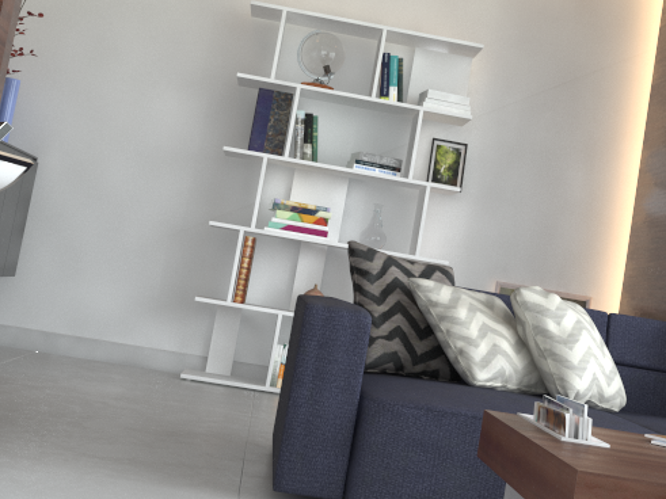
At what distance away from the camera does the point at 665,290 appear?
530 cm

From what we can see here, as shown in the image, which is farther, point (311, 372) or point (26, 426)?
point (26, 426)

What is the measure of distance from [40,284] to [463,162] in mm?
2159

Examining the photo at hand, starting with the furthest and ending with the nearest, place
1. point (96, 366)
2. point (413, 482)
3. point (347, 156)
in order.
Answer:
point (347, 156) > point (96, 366) > point (413, 482)

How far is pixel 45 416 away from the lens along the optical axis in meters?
3.86

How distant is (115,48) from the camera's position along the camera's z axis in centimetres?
599

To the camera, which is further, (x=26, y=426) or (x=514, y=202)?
(x=514, y=202)

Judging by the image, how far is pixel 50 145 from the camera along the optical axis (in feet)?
19.6

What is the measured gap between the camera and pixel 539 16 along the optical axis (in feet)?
20.0

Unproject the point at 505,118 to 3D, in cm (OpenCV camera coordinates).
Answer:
(88, -67, 608)

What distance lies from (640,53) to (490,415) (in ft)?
13.3

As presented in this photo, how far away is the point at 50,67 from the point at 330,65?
4.56 ft

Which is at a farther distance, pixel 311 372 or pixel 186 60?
pixel 186 60

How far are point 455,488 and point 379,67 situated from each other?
3133mm

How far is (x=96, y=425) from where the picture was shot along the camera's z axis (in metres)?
3.86

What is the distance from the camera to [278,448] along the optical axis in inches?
121

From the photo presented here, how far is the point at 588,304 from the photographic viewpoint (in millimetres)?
6071

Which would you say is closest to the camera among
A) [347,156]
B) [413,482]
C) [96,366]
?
[413,482]

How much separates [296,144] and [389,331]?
2.34 m

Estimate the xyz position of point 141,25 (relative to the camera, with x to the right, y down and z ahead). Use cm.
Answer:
(-95, -112, 600)

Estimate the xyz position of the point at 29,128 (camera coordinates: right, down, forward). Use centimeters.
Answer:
(-148, -60, 597)

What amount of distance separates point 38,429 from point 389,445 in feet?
3.86

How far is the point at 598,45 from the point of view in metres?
6.12
